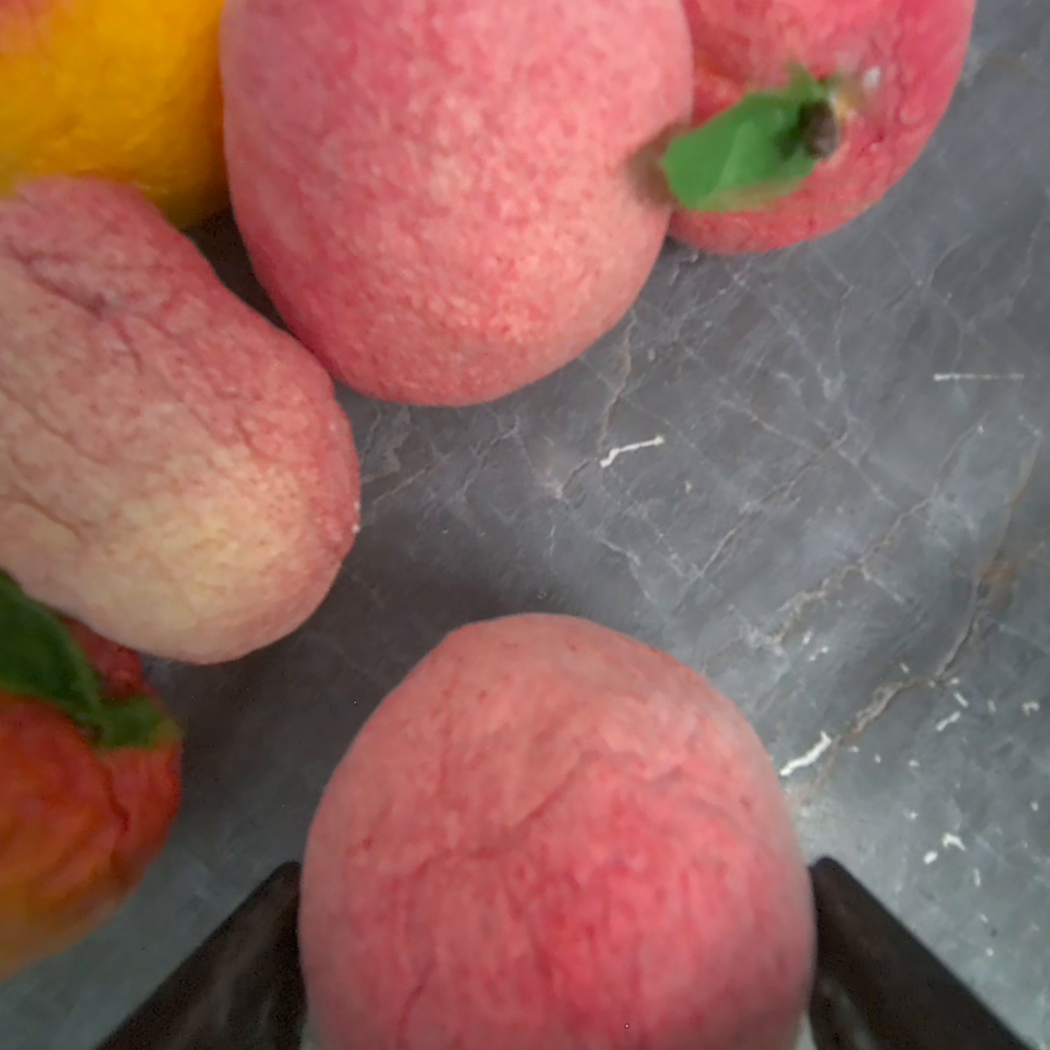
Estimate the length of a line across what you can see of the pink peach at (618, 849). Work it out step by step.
True size ≈ 5.9 cm
Endpoints: (307, 849), (798, 849)
Apparent size = 798 − 307 = 491 px
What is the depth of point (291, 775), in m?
0.123
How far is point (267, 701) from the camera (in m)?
0.124
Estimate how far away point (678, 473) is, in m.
0.140
